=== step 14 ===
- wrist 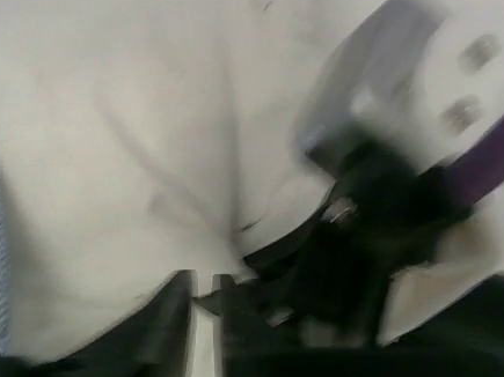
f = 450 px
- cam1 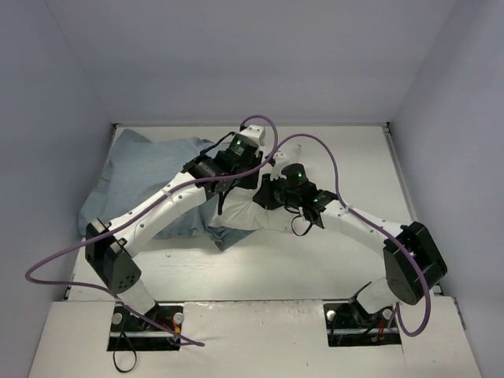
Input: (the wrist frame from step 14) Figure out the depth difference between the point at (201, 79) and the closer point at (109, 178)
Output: 34mm
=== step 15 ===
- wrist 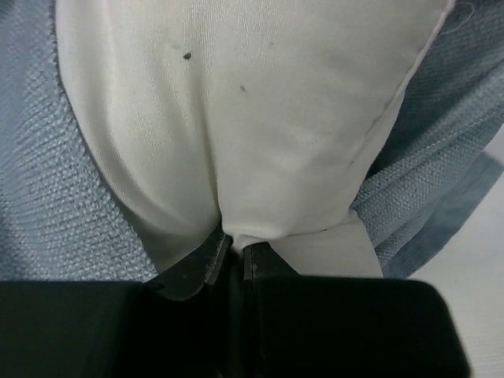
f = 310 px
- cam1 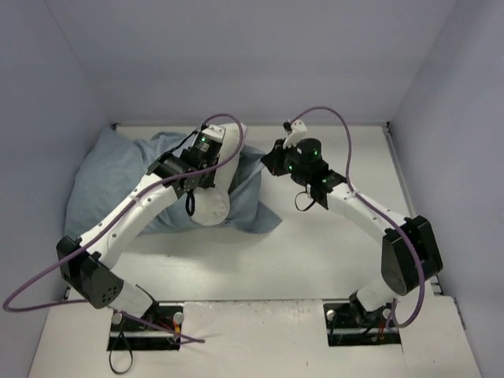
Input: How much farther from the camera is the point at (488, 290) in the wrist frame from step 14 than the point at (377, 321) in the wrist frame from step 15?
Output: 110mm
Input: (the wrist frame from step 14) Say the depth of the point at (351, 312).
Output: 122mm
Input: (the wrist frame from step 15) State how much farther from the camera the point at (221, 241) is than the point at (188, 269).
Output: 28mm
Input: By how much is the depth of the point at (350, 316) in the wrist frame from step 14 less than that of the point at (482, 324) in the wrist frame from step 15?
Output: 214mm
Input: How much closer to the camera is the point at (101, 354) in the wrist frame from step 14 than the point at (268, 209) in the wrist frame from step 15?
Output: 44mm
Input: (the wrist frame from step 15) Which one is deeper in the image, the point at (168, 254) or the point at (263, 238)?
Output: the point at (168, 254)
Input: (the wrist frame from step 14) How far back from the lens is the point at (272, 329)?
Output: 92mm
